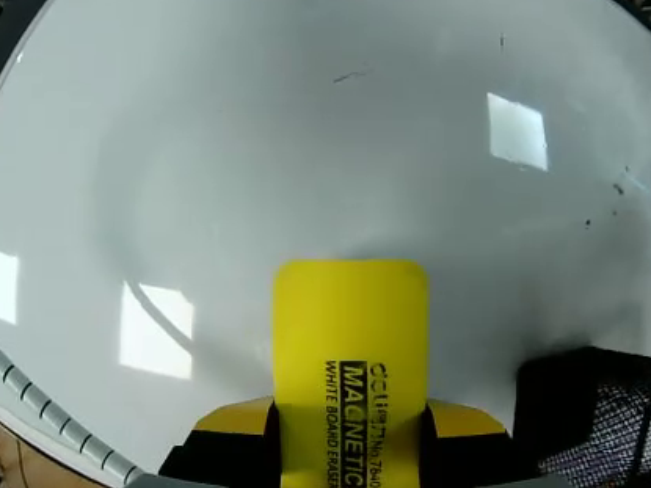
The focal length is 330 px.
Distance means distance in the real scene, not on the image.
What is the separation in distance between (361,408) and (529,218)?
149mm

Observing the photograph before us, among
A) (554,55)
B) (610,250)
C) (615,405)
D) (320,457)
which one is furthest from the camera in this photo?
(554,55)

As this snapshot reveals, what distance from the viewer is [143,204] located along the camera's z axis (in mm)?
162

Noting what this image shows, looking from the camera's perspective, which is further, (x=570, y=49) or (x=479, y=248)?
(x=570, y=49)

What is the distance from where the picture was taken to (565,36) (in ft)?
0.651

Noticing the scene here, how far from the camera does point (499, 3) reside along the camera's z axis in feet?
0.647

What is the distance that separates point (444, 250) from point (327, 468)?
4.73 inches

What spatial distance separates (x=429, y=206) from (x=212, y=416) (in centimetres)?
14.1

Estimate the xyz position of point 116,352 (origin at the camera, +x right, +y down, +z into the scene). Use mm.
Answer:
(-117, 58, 150)

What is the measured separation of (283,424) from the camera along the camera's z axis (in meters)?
0.099

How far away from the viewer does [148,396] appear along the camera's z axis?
0.147 meters

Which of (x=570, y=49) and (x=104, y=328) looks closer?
(x=104, y=328)

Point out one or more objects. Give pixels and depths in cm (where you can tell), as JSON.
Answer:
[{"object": "mesh holder", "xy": [618, 418]}, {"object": "whiteboard", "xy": [311, 110], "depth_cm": 17.3}, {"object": "eraser", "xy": [352, 400], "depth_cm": 9.9}]

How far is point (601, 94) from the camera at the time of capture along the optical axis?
0.192 meters

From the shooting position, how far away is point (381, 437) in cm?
9.6

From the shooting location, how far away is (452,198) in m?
0.170

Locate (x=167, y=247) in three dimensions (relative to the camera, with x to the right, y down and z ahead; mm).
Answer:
(-83, 1, 159)

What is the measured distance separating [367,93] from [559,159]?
13.6 cm
